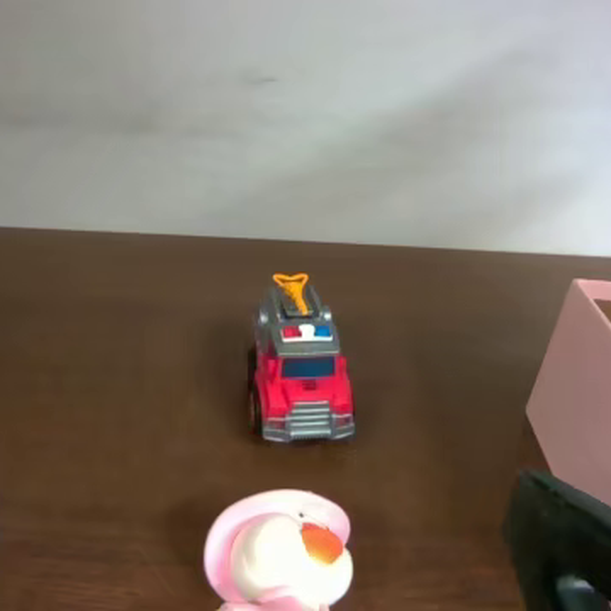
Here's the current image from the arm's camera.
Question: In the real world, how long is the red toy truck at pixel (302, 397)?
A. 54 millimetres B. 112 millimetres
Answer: B

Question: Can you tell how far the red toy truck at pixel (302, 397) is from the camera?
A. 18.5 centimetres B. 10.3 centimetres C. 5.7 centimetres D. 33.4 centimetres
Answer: D

